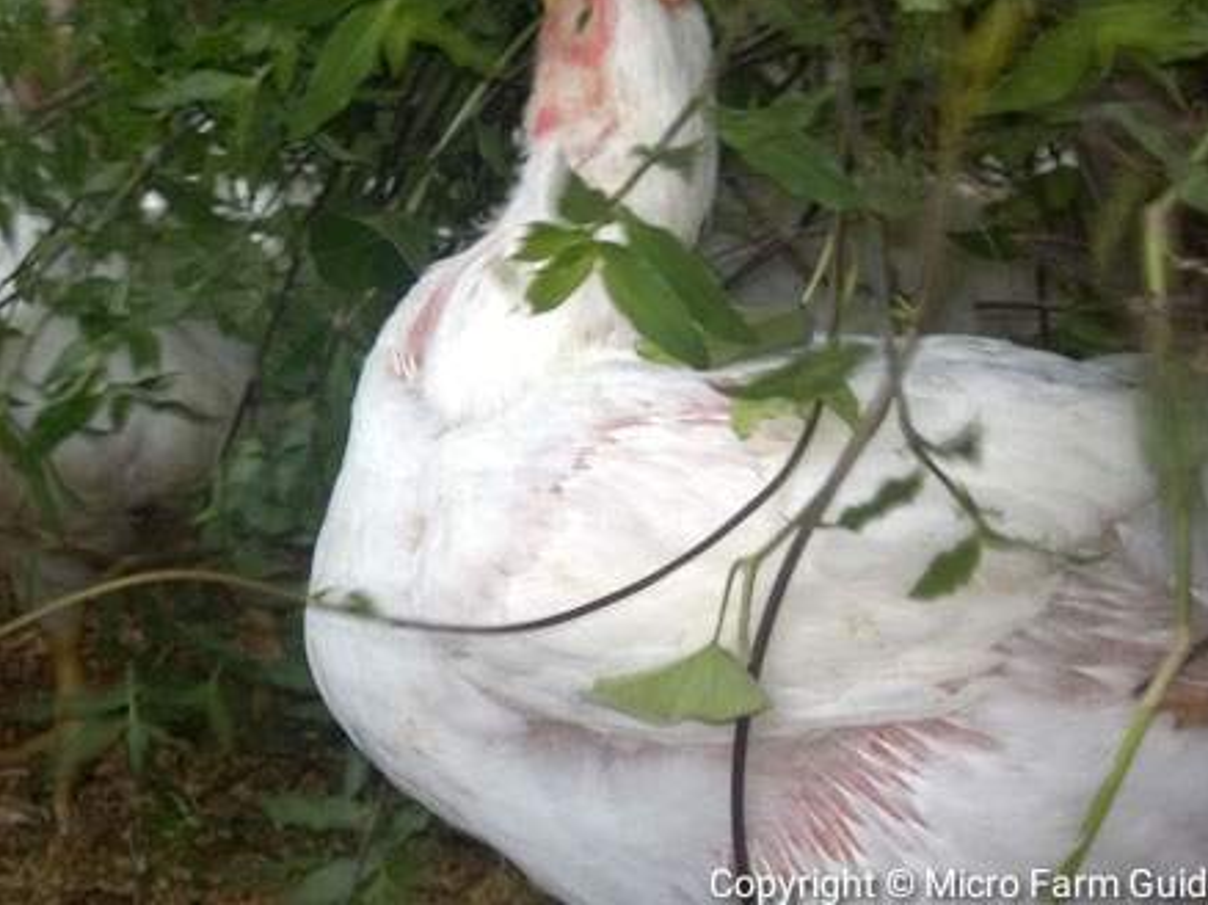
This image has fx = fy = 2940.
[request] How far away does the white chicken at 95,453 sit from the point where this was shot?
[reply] Around 126.8 centimeters.
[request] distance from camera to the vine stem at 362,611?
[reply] It's 85.9 centimeters away.
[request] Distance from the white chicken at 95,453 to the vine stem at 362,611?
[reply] About 41.9 centimeters, straight-line.
